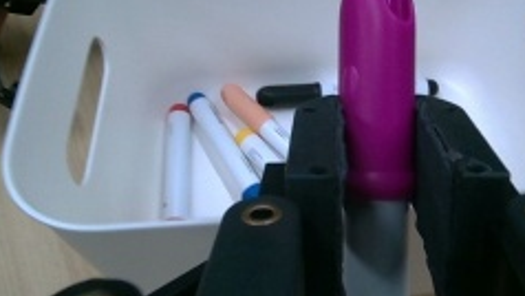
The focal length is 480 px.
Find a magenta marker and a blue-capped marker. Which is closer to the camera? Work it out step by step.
Magenta marker: at (378, 9), depth ≈ 9.6 cm
Blue-capped marker: at (228, 160), depth ≈ 32.0 cm
Compare the depths: 9.6 < 32.0
Answer: magenta marker
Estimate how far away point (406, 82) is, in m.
0.097
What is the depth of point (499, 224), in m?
0.070
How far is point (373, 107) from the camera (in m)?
0.095
